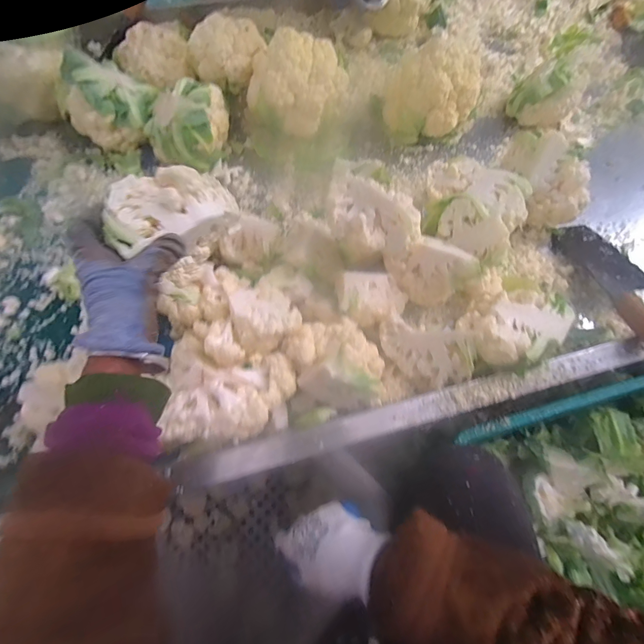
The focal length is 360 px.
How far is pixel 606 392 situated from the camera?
57.2 centimetres

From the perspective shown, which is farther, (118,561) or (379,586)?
(379,586)

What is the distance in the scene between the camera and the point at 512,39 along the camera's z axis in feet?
3.008

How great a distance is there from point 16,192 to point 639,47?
144.0 centimetres

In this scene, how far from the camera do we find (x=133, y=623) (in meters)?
0.221

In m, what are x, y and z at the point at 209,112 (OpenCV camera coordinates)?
(-0.195, -0.365, 0.625)

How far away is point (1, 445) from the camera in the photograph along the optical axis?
45.4cm

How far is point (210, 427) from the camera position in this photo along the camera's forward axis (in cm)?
40.0

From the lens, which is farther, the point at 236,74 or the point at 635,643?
the point at 236,74

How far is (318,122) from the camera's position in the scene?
687 millimetres

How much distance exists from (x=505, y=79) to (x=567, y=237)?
48.3 cm

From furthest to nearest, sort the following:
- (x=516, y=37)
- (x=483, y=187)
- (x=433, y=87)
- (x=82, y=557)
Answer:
(x=516, y=37) > (x=433, y=87) > (x=483, y=187) > (x=82, y=557)

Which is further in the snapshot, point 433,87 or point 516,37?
point 516,37

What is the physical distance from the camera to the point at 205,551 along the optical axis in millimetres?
684

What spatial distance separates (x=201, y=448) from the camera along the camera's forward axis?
0.454 m

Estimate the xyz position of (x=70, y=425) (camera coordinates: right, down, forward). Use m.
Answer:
(-0.184, 0.076, 0.264)

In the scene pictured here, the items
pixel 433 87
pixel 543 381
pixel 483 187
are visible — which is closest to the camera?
pixel 543 381

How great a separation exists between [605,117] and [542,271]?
0.490m

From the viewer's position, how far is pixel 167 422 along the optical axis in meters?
0.400

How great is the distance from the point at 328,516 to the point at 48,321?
1.618 feet

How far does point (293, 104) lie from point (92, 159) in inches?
15.49

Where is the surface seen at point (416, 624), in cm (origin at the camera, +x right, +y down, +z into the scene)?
(7.7, 24.4, 29.1)

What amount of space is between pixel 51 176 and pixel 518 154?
0.839 meters
